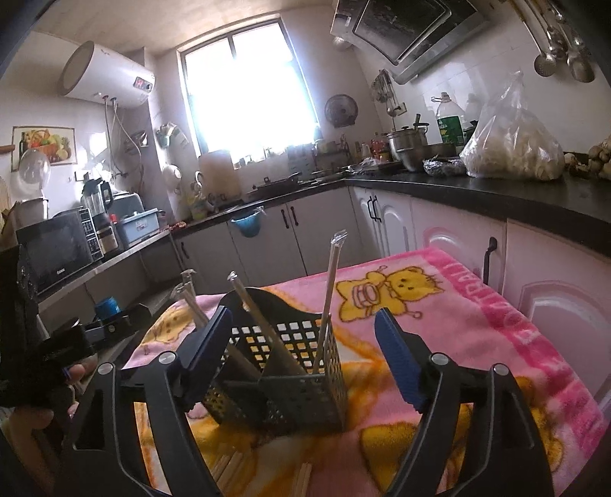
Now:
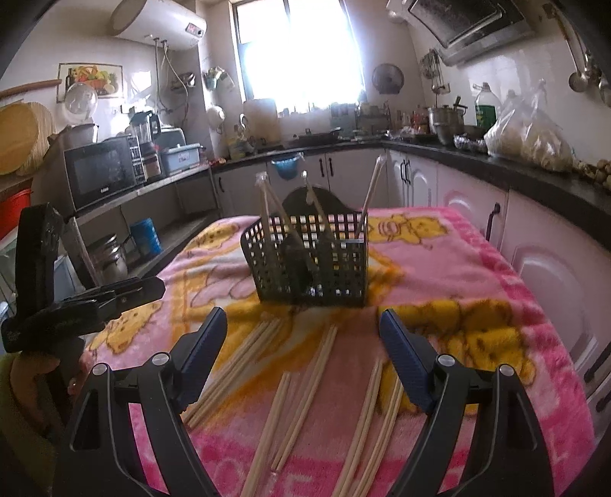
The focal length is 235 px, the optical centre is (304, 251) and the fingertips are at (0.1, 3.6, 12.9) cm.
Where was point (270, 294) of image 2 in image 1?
[228, 416]
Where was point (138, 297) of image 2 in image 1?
out of view
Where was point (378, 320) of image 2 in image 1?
[364, 450]
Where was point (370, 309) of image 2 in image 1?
[352, 435]
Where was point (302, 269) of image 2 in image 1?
[256, 396]
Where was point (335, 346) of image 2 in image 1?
[311, 487]
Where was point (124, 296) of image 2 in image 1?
out of view
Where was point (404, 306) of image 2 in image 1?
[396, 425]
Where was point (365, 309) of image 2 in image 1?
[345, 437]
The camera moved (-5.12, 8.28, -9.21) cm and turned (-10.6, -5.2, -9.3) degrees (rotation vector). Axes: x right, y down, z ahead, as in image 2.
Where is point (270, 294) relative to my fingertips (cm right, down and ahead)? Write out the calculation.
Match in image 1: (228, 416)
Lens distortion: too large to triangulate
Estimated depth ≈ 36.7 cm
Right of the camera = (x − centre x) × depth / focal length = (270 − 304) × 36.7 / 235 = -5.3 cm
Down from the camera = (y − centre y) × depth / focal length = (294 − 251) × 36.7 / 235 = 6.7 cm
From the fingertips = (right, down, depth) − fingertips = (-5.3, 6.7, 36.7) − (0.1, 3.6, 12.9) = (-5.4, 3.1, 23.8) cm
If I closed now, would that point be between the fingertips? no
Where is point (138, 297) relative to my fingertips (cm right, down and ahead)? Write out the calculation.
Match in image 1: out of view, so can't triangulate
Estimated depth ≈ 15.1 cm
Right of the camera ≈ -13.3 cm
Down from the camera ≈ 3.7 cm
From the fingertips = (right, down, depth) − fingertips = (-13.3, 3.7, 15.1) − (0.1, 3.6, 12.9) = (-13.4, 0.1, 2.2) cm
If I closed now, would that point be between the fingertips? no
